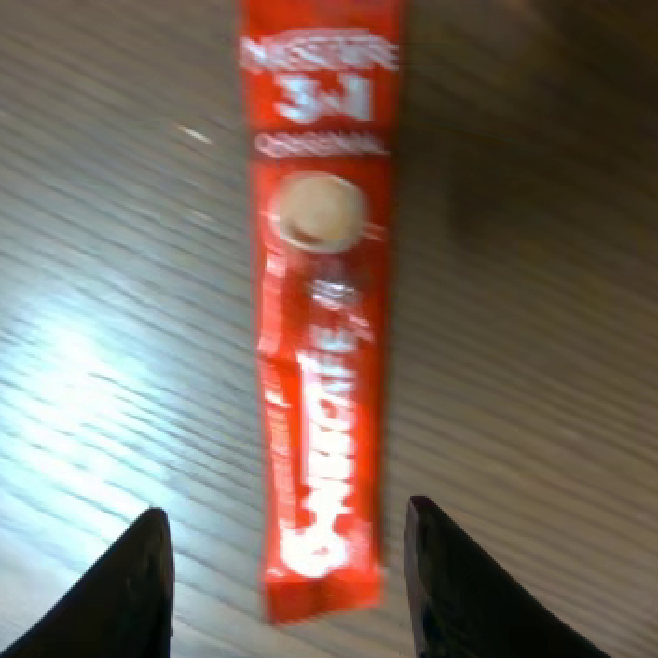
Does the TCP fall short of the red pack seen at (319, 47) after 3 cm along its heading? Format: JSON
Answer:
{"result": true}
